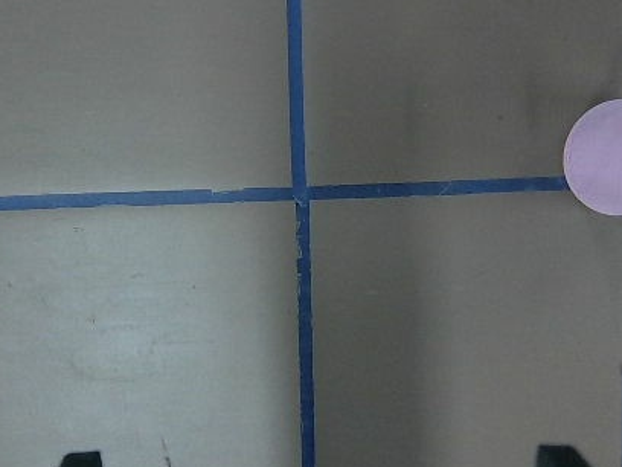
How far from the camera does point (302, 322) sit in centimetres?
51.6

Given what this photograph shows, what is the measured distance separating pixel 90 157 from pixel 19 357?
6.04 inches

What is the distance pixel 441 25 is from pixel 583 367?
10.68 inches

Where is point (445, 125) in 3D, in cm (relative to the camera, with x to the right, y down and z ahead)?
(9.6, -7.7, 50.9)

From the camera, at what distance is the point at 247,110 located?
49.3 centimetres

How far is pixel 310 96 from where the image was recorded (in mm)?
497

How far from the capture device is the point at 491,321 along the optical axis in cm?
53.1

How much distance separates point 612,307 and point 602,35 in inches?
7.73

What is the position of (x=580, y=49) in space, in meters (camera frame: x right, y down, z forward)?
(0.190, -0.130, 0.512)

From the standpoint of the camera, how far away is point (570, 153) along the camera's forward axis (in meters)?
0.509

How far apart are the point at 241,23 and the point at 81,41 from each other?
11.2 centimetres

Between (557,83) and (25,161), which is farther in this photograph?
(557,83)

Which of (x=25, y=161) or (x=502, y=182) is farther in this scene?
(x=502, y=182)

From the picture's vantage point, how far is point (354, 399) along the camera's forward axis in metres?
0.528

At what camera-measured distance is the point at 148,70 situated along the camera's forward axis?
48.3 cm

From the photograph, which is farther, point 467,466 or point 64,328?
point 467,466

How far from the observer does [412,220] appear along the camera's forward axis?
51.5 centimetres

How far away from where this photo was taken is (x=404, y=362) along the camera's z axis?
1.733ft

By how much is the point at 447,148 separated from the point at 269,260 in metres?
0.150

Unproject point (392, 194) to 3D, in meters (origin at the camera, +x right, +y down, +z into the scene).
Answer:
(0.058, -0.028, 0.512)

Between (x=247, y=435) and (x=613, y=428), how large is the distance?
0.274 m
